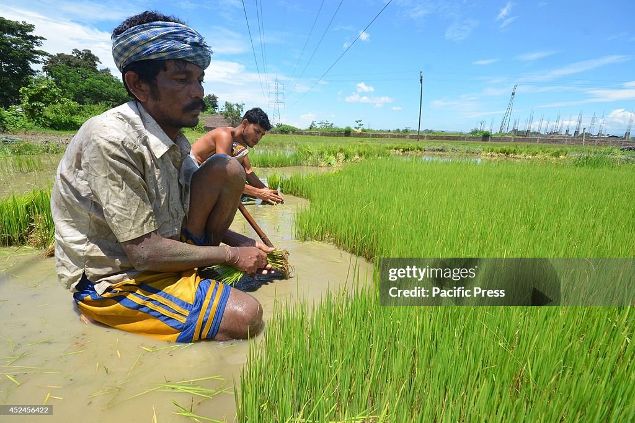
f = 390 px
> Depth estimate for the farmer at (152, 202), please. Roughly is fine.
87cm or so.
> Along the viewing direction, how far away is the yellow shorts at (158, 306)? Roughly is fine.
87cm or so.
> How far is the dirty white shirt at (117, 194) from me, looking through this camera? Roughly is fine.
Looks like 79cm.
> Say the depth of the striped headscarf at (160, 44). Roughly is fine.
I'd estimate 83cm.
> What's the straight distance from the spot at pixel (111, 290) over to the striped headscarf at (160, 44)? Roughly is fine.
About 55cm apart.
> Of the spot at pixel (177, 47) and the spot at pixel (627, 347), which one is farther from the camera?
It's the spot at pixel (177, 47).
